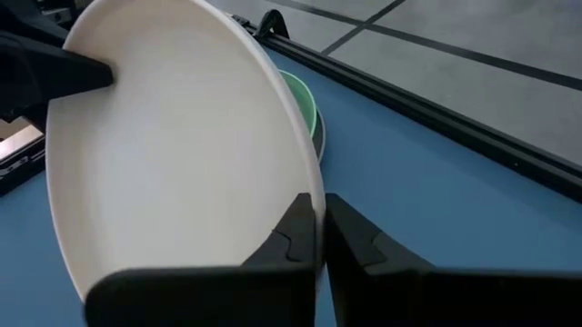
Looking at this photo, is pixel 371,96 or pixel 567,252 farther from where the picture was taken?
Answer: pixel 371,96
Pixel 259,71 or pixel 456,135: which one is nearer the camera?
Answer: pixel 259,71
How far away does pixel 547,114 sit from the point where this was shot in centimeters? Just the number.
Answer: 131.1
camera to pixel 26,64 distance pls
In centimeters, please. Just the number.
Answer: 14.3
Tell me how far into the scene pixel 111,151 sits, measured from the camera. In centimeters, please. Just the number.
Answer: 17.3
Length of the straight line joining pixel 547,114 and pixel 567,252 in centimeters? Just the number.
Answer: 147.2
